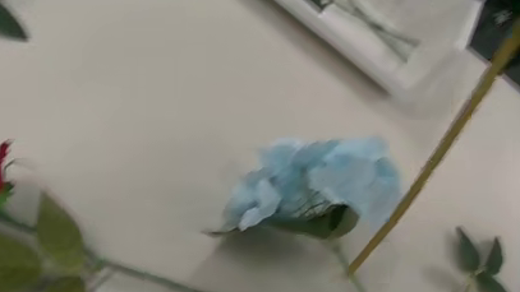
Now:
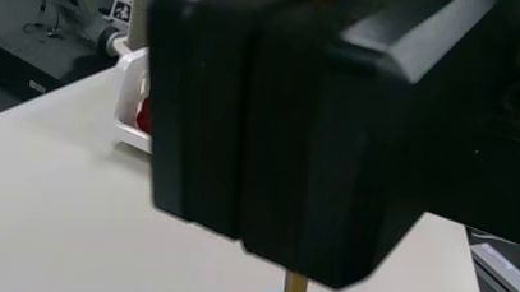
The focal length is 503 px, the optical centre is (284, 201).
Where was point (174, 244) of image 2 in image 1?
[264, 76]
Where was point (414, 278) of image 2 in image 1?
[474, 166]
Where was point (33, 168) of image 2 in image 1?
out of view
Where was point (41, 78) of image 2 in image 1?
out of view
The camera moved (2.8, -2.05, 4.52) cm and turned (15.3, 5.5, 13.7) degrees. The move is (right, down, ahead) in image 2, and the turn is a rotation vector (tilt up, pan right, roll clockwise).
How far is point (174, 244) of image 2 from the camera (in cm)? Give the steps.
Same point in image 1: (264, 76)
Lens distortion: small
With the camera's turn undone = (264, 76) rotated by (-15.3, -5.5, -13.7) degrees = (204, 225)
Shift in x = 204 - 174 = 30 px
Pixels from centre = 204 - 284 = -80 px
Depth = (focal length * move right - pixels from centre * move ahead) / shift = (503 * 2.8 - (-80) * 4.52) / 30 = (1408.4 - (-361.6)) / 30 = 1770 / 30 = 59.0 cm
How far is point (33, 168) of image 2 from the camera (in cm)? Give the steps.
Same point in image 1: out of view, so can't triangulate
Depth by eye: about 59.9 cm
